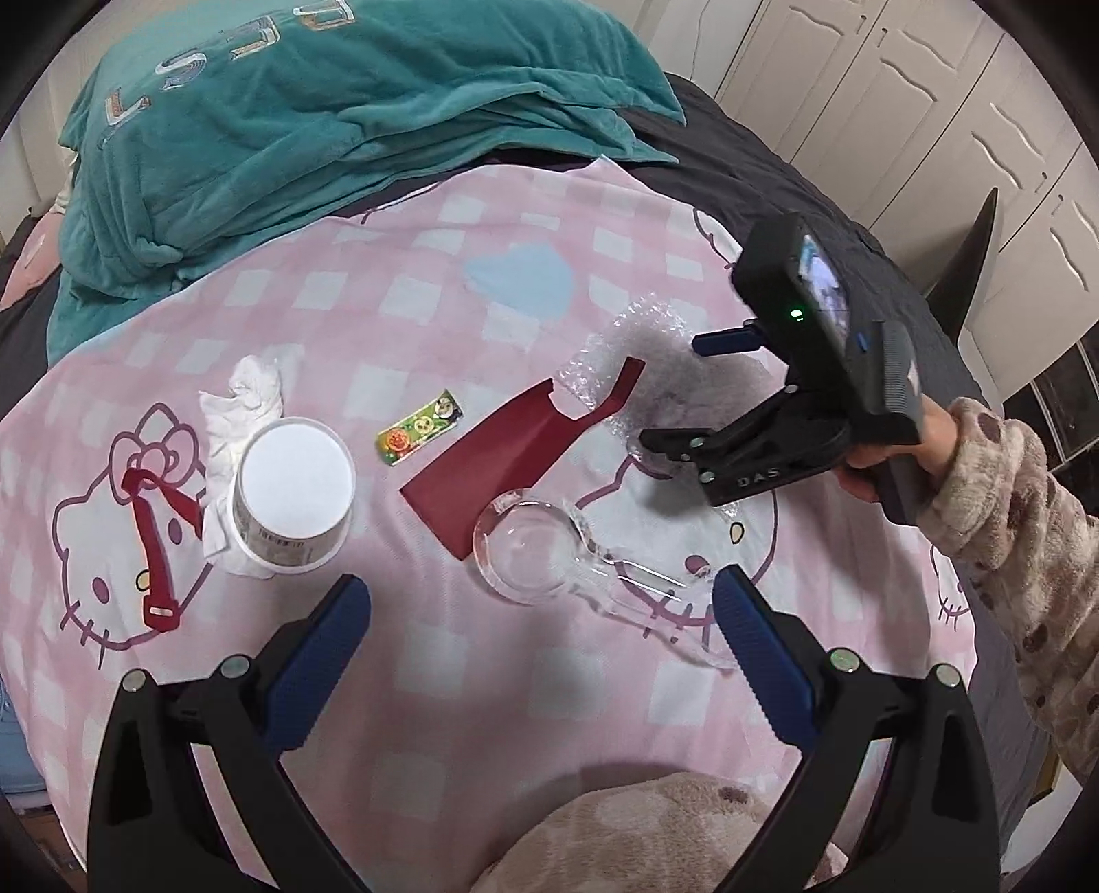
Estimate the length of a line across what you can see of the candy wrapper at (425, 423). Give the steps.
Actual size ≈ 5.3 cm
Edges: (379, 454), (457, 403)
Size in the image = √((457 - 379)² + (454 - 403)²) = 93 px
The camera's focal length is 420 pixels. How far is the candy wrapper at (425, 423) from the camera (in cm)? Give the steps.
Distance = focal length · actual size / size in the image = 420 · 5.3 / 93 = 23.9 cm
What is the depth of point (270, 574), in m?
0.18
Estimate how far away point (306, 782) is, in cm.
13.7
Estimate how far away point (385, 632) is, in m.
0.18
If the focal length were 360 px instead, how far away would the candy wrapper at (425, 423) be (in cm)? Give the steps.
Distance = focal length · actual size / size in the image = 360 · 5.3 / 93 = 20.5 cm
